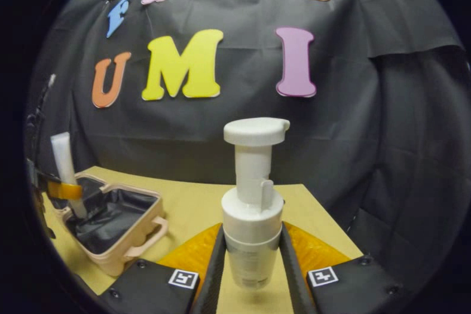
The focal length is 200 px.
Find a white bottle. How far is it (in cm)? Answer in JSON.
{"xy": [253, 201], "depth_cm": 10.5}
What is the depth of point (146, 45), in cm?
70.4
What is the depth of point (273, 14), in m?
0.673
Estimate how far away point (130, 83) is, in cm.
74.8
